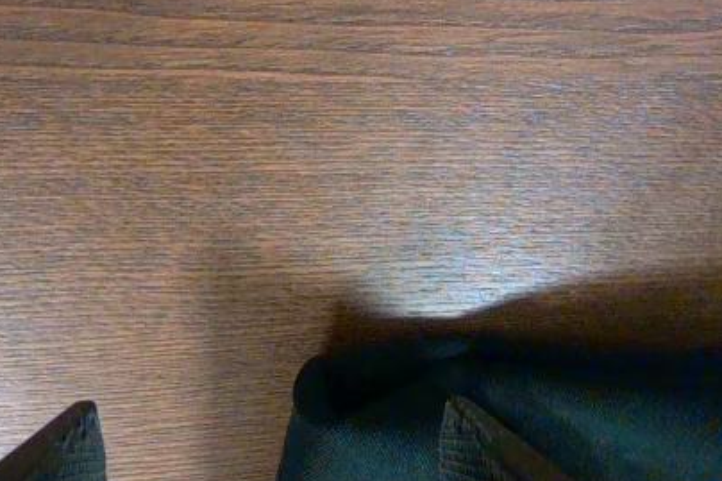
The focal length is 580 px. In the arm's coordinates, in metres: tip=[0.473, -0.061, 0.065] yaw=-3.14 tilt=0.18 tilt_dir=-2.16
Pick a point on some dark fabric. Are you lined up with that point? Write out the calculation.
Dark fabric: pixel (701, 437)
Going straight down, the gripper lands at: (248, 264)
Gap right in the image ≈ 0.146 m
Gap up in the image ≈ -0.058 m
Image right, in the arm's axes = (cos(yaw), sin(yaw)) = (cos(-3.14), sin(-3.14)) = (-1.000, -0.002)
Image up, in the arm's axes = (-sin(yaw), cos(yaw)) = (0.002, -1.000)
Move = gap right × image right + gap up × image up = 0.146 × (-1.000, -0.002) + (-0.058) × (0.002, -1.000) = (-0.146, 0.058) m
Goal = tip + move = (0.473, -0.061) + (-0.146, 0.058) = (0.327, -0.003) m
Distance to move = √((-0.146)² + 0.058²) = 0.157 m
Lined up (within 0.02 m)? 0.157 ≥ 0.02, so no
